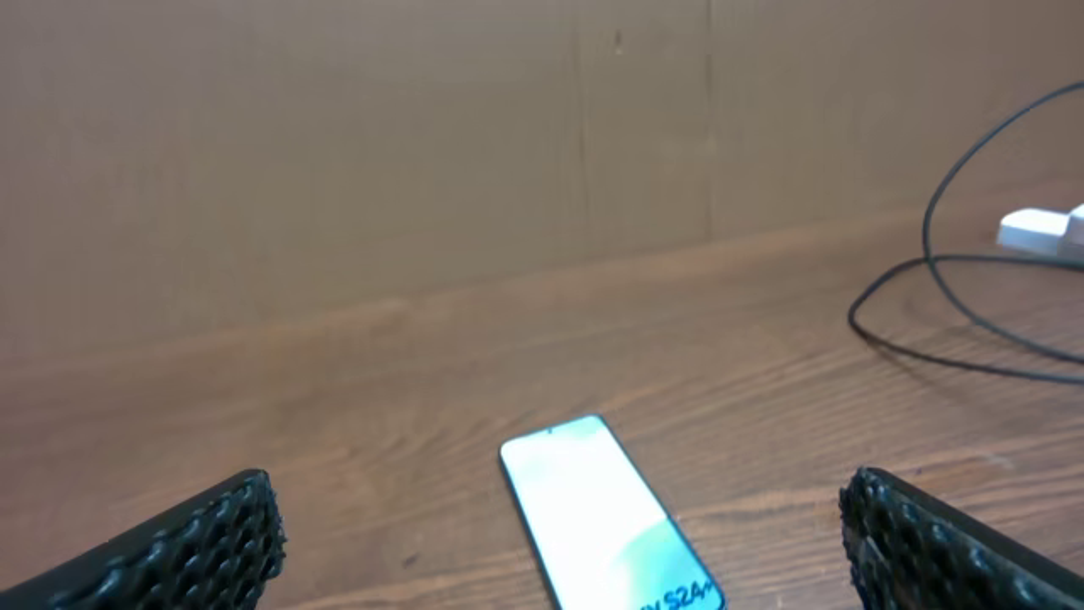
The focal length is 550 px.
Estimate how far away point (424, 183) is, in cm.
57.6
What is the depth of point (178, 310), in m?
0.579
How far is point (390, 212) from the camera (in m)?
0.581
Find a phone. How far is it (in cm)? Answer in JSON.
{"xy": [622, 565], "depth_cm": 27.5}
